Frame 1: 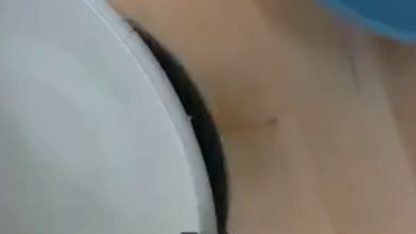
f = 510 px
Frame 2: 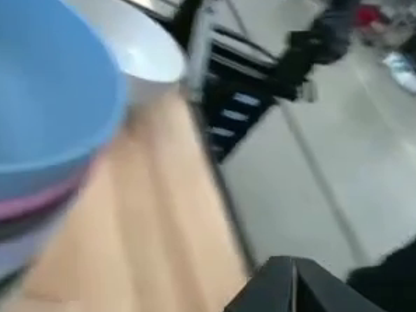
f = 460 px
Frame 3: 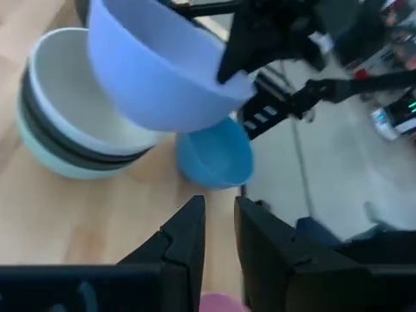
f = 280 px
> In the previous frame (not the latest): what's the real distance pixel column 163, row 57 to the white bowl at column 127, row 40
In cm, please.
5.0 centimetres
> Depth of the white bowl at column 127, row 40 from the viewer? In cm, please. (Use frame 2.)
58.1 centimetres
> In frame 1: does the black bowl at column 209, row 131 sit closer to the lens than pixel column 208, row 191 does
nope
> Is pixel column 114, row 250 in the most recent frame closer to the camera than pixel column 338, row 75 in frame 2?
yep
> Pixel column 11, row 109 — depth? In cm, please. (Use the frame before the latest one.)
27.0 centimetres
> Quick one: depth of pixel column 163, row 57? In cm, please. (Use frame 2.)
57.1 centimetres
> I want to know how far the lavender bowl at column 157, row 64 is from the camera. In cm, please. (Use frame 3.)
17.6 centimetres
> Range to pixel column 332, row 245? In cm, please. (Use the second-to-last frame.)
224.0 centimetres
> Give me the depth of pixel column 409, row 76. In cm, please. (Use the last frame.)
68.5 centimetres
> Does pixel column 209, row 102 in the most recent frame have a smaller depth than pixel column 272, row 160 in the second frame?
yep
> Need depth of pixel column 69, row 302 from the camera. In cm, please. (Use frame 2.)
35.0 centimetres
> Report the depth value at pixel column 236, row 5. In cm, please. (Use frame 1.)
27.2 centimetres
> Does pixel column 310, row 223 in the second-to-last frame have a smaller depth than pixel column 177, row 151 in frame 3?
nope
